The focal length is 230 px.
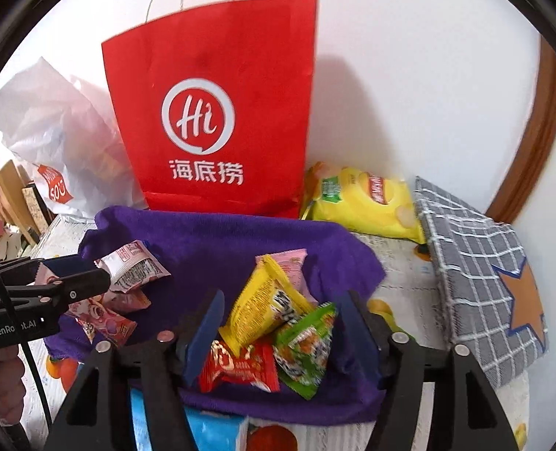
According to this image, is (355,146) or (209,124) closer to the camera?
(209,124)

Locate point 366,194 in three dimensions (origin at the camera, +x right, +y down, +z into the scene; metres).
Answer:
(0.123, -0.045, 0.296)

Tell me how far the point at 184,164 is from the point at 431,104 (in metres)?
0.371

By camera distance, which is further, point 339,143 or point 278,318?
point 339,143

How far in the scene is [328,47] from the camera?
232 mm

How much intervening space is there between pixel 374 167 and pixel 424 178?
0.107m

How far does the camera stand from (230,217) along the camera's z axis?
26.9 centimetres

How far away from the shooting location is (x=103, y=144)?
24.2 cm

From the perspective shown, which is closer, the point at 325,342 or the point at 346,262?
the point at 325,342

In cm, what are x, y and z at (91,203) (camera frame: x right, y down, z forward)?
(-28.7, -3.7, 26.0)

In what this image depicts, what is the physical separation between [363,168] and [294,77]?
0.239 metres

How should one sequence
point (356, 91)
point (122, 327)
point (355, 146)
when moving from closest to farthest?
point (122, 327)
point (356, 91)
point (355, 146)

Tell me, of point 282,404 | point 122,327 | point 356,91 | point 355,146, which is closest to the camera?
point 282,404

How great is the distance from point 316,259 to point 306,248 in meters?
0.019

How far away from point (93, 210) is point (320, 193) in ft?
1.151

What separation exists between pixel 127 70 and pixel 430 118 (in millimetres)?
421

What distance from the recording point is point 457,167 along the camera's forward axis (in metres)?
0.319

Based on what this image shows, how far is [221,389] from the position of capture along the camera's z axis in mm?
153

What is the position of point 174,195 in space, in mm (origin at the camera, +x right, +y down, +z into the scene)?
(-138, -41, 278)

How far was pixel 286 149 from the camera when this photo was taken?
0.211 metres

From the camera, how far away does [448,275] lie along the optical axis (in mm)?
201

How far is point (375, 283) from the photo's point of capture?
230 millimetres

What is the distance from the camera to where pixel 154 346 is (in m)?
0.063
